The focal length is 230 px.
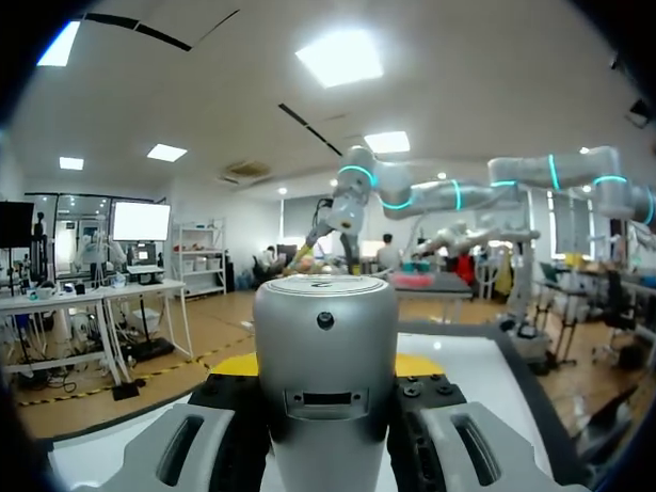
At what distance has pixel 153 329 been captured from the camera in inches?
77.55

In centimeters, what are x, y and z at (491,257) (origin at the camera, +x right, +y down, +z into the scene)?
(372.1, 21.9, 418.7)

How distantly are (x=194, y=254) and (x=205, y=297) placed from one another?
0.976 meters

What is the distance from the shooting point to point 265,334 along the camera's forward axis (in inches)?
2.74

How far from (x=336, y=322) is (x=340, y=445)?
50 millimetres

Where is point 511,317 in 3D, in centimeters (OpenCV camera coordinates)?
(187.6, 70.3, 165.8)

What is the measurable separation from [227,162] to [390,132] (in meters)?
2.860

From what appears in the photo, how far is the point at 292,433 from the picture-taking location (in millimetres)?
61

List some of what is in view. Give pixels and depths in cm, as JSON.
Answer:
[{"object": "probe", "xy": [323, 378], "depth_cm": 6.2}]

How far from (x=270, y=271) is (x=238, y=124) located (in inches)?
141.80

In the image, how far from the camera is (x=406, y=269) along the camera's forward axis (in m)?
1.876

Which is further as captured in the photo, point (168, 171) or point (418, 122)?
point (168, 171)

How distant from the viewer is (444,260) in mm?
4392

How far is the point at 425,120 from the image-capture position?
7.749 ft

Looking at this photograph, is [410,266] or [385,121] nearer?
[410,266]

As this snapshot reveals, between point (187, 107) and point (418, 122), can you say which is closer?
point (187, 107)

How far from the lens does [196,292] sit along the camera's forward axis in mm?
4024

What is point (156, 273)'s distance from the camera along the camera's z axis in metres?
1.625
